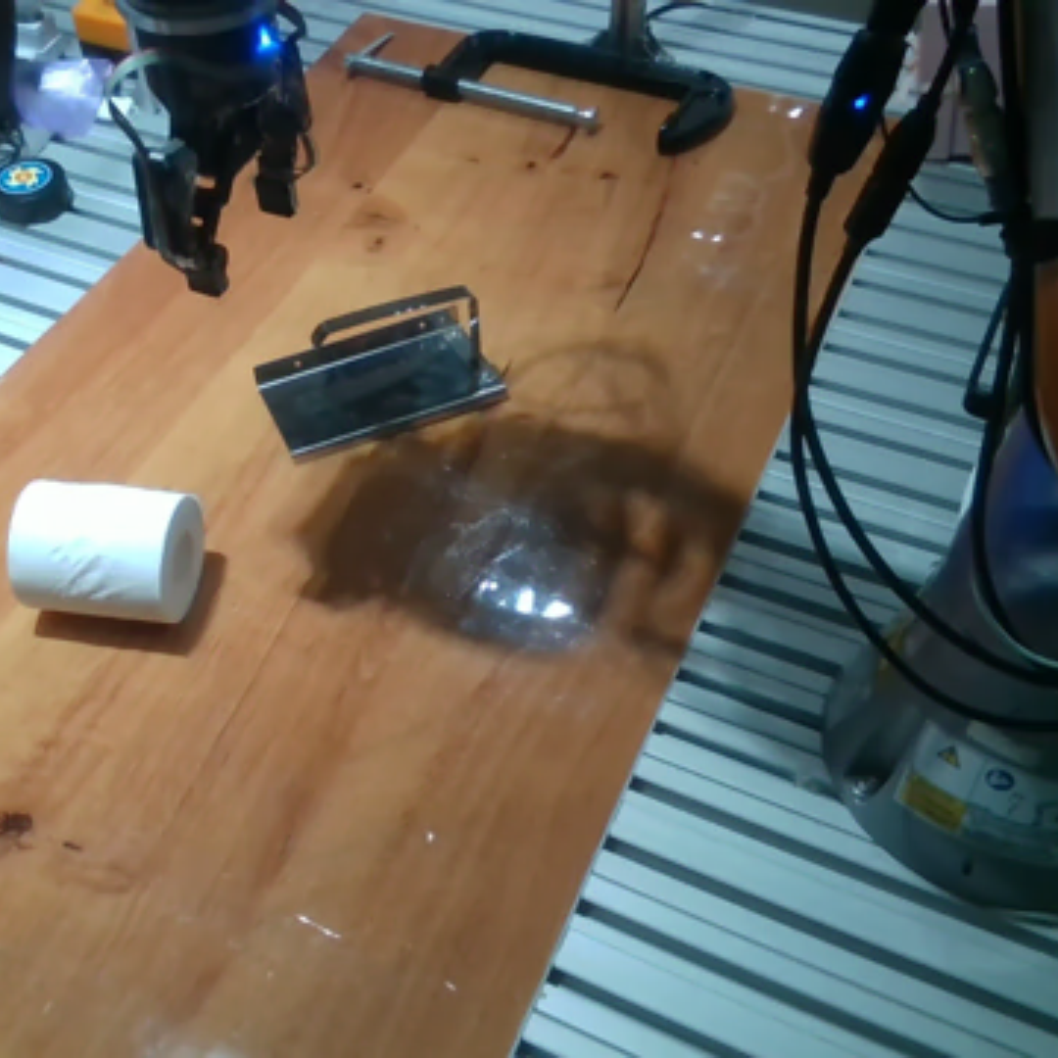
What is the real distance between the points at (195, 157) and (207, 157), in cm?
0.8
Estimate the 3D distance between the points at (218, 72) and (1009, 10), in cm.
39.2
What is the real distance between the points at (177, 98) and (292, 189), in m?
0.13
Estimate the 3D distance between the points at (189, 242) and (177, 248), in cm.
0.8
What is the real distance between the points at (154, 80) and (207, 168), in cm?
5.5
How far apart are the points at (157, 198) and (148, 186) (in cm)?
0.8
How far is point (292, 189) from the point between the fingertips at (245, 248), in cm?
4.9
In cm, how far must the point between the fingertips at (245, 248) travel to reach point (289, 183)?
4.9
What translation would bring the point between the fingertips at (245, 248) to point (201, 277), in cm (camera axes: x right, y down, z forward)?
-2.0, 2.7, -4.8
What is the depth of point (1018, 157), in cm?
50.8
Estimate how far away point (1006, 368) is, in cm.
54.4
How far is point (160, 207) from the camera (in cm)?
74.2
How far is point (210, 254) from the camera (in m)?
0.78
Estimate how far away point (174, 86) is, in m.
0.72
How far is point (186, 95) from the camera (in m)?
0.72
